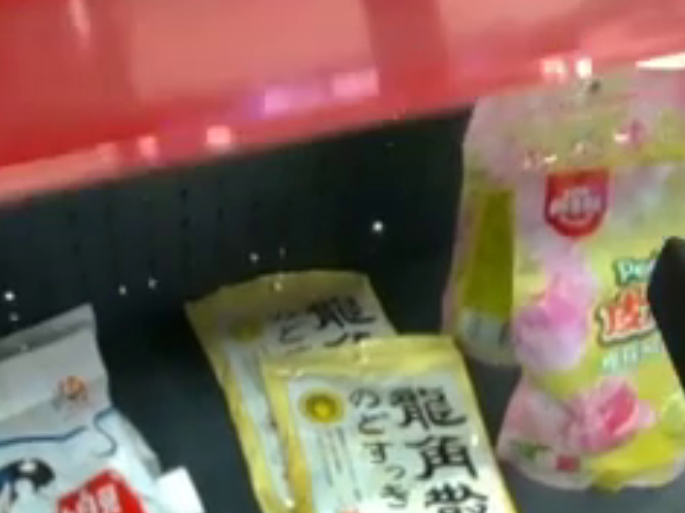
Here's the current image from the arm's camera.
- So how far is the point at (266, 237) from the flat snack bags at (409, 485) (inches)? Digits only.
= 8.2
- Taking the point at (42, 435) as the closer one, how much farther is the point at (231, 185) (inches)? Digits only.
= 4.1
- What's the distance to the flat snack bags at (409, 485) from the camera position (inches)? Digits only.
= 22.2
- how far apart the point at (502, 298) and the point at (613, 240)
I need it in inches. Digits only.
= 4.3
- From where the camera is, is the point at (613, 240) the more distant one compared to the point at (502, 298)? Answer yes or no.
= no
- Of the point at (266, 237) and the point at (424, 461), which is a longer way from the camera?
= point at (266, 237)
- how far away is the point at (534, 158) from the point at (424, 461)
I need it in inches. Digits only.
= 7.4
